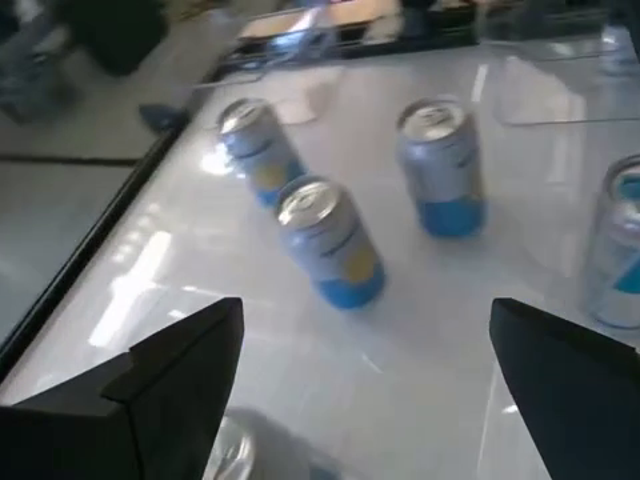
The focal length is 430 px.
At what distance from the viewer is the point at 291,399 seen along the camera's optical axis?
0.37 meters

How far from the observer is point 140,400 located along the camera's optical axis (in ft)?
0.20

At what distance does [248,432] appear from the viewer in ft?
0.79

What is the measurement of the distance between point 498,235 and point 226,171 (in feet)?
1.24

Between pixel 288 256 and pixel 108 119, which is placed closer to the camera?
pixel 288 256

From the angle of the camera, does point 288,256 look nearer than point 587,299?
No

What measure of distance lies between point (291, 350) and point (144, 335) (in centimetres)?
18.5

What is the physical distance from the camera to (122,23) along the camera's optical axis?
3.32 metres

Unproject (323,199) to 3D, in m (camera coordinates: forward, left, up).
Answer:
(0.326, -0.003, 0.031)

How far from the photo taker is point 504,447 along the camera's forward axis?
0.29 m

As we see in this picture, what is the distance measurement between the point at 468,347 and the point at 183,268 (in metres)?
0.34

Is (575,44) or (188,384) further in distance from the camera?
(575,44)

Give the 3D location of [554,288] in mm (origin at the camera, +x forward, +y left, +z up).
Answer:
(346, -192, -40)

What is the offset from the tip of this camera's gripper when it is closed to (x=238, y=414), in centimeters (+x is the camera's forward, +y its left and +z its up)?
(14.3, 6.2, -8.2)

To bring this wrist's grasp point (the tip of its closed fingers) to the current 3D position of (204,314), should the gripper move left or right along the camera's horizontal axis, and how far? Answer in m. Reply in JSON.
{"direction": "left", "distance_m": 0.039}

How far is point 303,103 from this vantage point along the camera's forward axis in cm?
64.0

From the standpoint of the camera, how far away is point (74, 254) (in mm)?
613

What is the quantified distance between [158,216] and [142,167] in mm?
121

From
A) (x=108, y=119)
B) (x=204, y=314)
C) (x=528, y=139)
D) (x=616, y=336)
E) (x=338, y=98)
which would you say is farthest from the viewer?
(x=108, y=119)

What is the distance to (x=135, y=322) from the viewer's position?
1.641 ft

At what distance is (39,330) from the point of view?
55.6 cm

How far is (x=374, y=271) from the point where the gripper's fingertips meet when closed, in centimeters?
26.8

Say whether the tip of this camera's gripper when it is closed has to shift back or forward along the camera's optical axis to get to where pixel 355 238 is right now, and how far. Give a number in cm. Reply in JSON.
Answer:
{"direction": "forward", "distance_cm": 22.7}

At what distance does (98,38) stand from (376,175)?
3.50 metres

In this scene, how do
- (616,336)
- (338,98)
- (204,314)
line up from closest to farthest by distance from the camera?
(204,314), (616,336), (338,98)

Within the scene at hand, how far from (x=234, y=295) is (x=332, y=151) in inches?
8.69

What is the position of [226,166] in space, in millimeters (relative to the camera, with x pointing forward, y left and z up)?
(620, 133, 105)
